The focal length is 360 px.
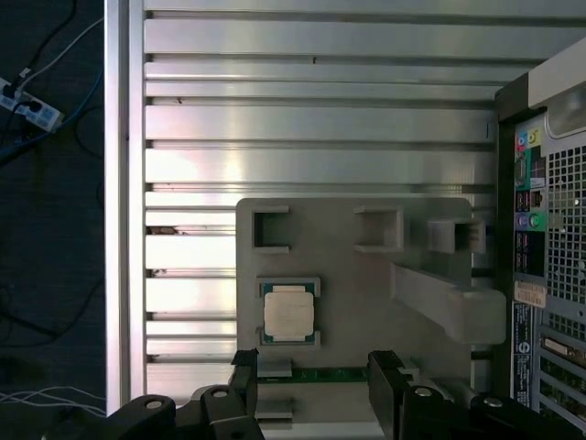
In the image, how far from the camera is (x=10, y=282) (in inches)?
43.84

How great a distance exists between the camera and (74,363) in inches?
44.30

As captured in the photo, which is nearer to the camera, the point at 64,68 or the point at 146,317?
the point at 146,317

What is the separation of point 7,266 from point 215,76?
3.810 feet

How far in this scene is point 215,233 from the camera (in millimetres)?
332

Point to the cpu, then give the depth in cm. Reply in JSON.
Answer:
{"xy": [289, 313], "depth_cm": 31.2}

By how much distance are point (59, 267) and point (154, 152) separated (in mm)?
1013

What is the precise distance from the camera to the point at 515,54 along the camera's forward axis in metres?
0.334

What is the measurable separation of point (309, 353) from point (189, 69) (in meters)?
0.280

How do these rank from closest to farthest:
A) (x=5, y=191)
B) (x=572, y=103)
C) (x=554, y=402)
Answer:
(x=572, y=103), (x=554, y=402), (x=5, y=191)

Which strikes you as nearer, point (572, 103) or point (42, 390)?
point (572, 103)

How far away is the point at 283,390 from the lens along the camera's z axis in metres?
0.327

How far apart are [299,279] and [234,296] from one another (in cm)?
6.4

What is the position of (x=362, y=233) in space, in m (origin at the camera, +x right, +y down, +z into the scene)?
(0.063, 0.008, 0.328)

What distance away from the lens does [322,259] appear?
0.327 meters

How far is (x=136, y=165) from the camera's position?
32.7 cm

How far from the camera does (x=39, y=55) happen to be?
1.104 m

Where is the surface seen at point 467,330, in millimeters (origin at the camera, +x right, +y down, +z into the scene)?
(93, 57, 192)
